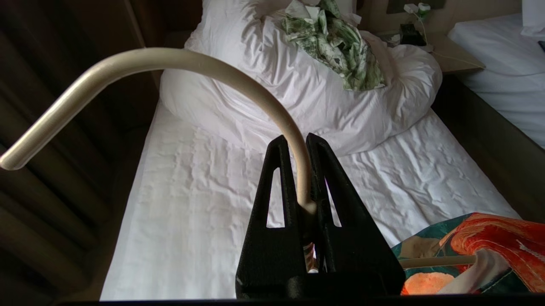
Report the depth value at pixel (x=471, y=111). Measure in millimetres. 1687 mm.
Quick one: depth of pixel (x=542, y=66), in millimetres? 1274 mm.
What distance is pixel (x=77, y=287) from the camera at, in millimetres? 1354 mm.
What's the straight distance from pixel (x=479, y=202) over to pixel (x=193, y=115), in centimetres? 102.7 cm.
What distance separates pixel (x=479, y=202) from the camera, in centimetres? 80.2 cm.
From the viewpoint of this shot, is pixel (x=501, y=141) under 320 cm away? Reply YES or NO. YES.
